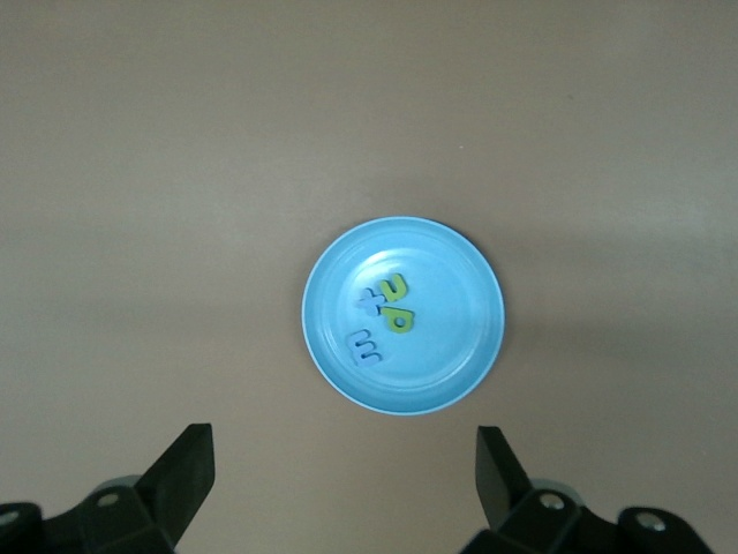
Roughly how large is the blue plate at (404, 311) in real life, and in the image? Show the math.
Real span ≈ 19.9 cm
Opposite edges: (302, 316), (503, 316)
Span in pixels = 503 - 302 = 201 px
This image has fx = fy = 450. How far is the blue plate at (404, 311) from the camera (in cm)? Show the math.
Distance = focal length · real span / span in pixels = 450 · 19.9 / 201 = 44.6 cm
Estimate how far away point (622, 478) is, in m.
0.459
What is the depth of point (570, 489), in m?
0.467
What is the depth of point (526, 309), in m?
0.452
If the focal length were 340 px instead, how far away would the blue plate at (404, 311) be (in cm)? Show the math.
Distance = focal length · real span / span in pixels = 340 · 19.9 / 201 = 33.7 cm
